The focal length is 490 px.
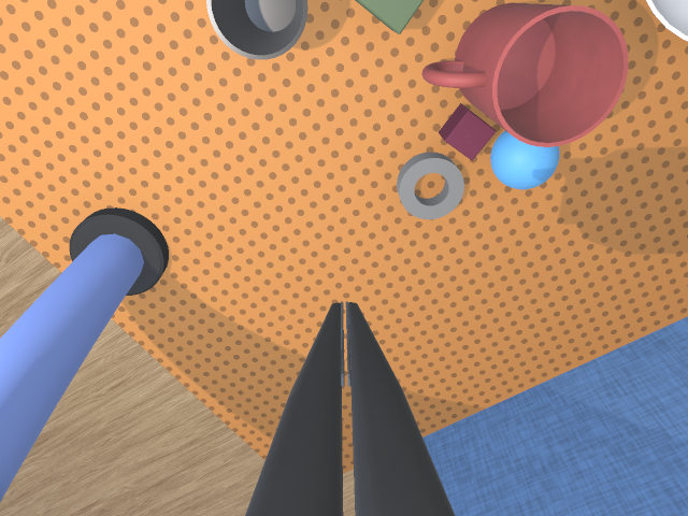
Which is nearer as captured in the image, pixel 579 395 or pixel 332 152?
pixel 332 152

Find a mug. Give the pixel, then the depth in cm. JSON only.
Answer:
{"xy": [539, 70], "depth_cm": 41.7}

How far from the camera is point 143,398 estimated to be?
1.548 m

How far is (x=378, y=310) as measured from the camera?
1.758ft

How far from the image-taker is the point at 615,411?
0.705 m

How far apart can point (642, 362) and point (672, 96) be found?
0.457 meters

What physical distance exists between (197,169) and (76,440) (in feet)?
5.102

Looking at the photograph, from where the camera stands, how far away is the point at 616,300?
1.759 ft

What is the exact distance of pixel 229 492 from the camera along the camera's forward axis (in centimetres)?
177.2

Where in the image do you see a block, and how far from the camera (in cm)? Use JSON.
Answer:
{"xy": [467, 132], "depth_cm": 41.4}

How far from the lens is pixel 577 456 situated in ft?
2.252

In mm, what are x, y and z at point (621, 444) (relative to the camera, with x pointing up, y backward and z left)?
(-253, -665, -378)

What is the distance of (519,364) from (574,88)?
328mm

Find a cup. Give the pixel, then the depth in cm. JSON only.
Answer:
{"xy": [258, 25], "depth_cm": 39.6}

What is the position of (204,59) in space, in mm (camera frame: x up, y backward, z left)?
(167, -412, 117)

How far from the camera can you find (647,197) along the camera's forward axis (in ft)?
1.572

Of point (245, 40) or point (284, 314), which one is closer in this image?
point (245, 40)

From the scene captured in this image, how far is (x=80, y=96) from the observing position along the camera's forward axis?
1.389 ft

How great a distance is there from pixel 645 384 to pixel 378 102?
588 mm

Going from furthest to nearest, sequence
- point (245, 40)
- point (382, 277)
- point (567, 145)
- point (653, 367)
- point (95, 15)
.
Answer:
point (653, 367), point (382, 277), point (567, 145), point (95, 15), point (245, 40)

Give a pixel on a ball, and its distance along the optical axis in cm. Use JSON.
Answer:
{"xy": [522, 162], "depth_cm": 40.3}
